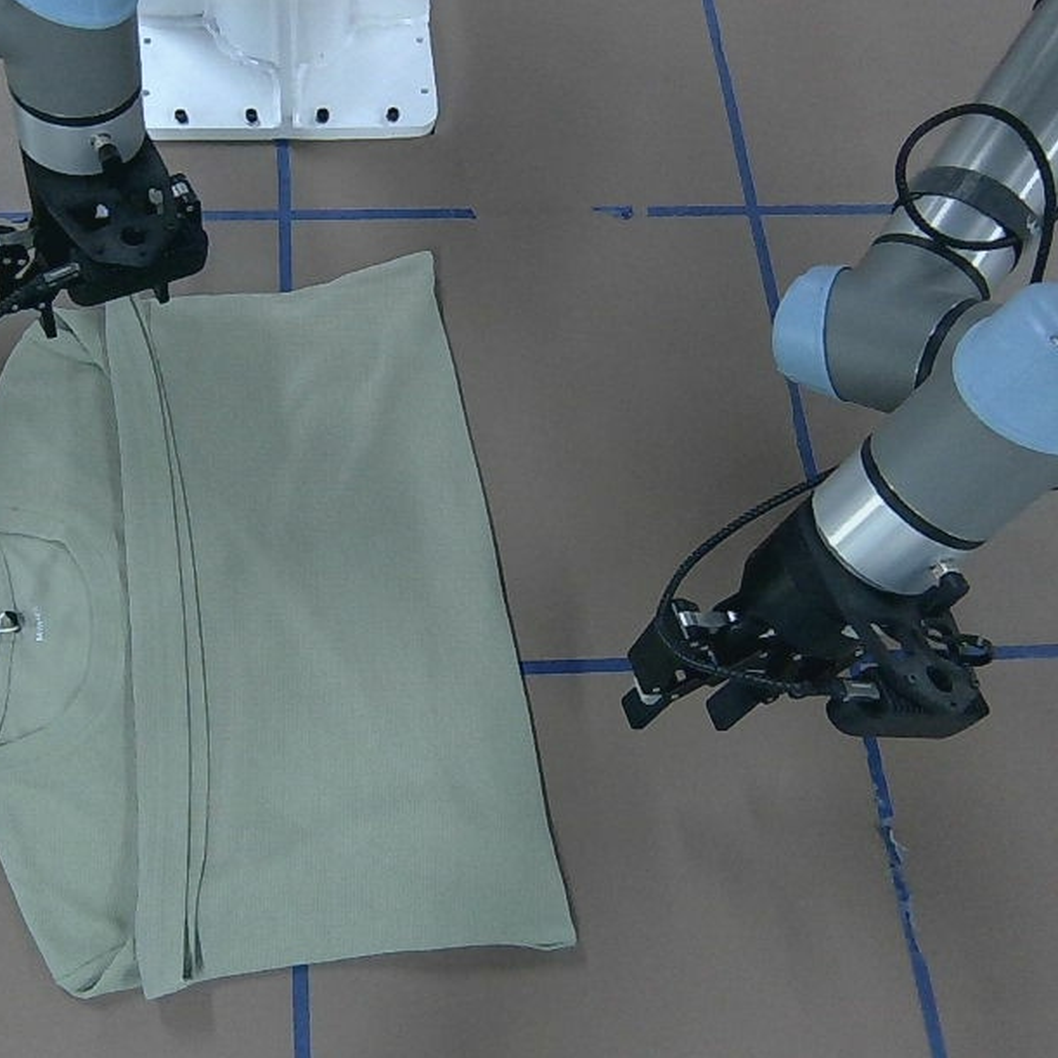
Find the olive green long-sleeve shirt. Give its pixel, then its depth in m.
(245, 674), 0.825 m
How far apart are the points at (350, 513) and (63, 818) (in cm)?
28.9
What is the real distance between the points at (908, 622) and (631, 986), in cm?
31.1
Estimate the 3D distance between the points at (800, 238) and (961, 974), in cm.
58.7
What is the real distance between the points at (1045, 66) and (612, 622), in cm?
43.6
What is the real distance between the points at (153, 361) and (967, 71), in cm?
80.0
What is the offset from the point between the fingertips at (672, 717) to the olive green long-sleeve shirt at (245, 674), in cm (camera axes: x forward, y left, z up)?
8.1, 27.5, 1.6
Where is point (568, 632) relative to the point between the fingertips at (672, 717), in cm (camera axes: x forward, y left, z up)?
11.1, 4.6, 4.2
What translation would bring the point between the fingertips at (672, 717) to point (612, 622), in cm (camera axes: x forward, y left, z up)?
11.8, 1.4, 4.9
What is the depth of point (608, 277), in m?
0.984
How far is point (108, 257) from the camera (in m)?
0.689
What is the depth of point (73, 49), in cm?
61.9
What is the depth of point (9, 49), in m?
0.626
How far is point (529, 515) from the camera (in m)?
0.895
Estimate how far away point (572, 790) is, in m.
0.808
